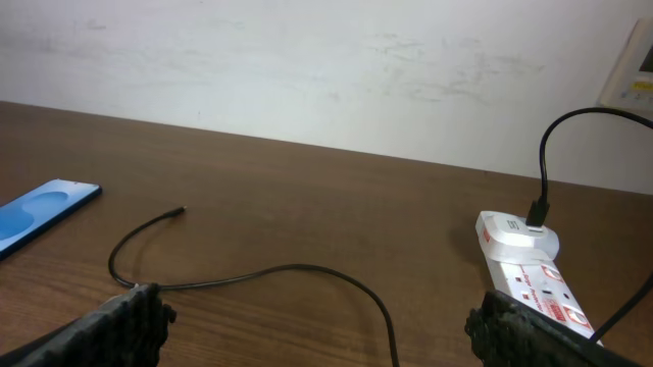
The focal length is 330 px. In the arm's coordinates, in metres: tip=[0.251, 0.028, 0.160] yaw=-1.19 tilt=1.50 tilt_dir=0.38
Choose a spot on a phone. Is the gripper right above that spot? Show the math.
Phone: pixel (37, 210)
Spot straight below the gripper: below the image
Error right in the image: about -0.331 m
Error up in the image: about 0.253 m
Image right, in the arm's axes = (cos(yaw), sin(yaw)) = (cos(-1.19), sin(-1.19)) = (0.372, -0.928)
Image up, in the arm's axes = (-sin(yaw), cos(yaw)) = (0.928, 0.372)
Move = error right * image right + error up * image up = -0.331 * (0.372, -0.928) + 0.253 * (0.928, 0.372) = (0.112, 0.401) m
Target = tip + move = (0.251, 0.028) + (0.112, 0.401) = (0.363, 0.429) m
Length of the move = sqrt(0.112^2 + 0.401^2) = 0.416 m
Lined up (within 0.02 m)? 0.416 >= 0.02, so no
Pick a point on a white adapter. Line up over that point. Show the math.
White adapter: pixel (520, 248)
Spot straight below the gripper: below the image
Error right in the image: about 0.206 m
Error up in the image: about 0.195 m
Image right, in the arm's axes = (cos(yaw), sin(yaw)) = (cos(-1.19), sin(-1.19)) = (0.372, -0.928)
Image up, in the arm's axes = (-sin(yaw), cos(yaw)) = (0.928, 0.372)
Move = error right * image right + error up * image up = 0.206 * (0.372, -0.928) + 0.195 * (0.928, 0.372) = (0.258, -0.119) m
Target = tip + move = (0.251, 0.028) + (0.258, -0.119) = (0.509, -0.091) m
Length of the move = sqrt(0.258^2 + (-0.119)^2) = 0.284 m
Lined up already (within 0.02 m)? 0.284 >= 0.02, so no
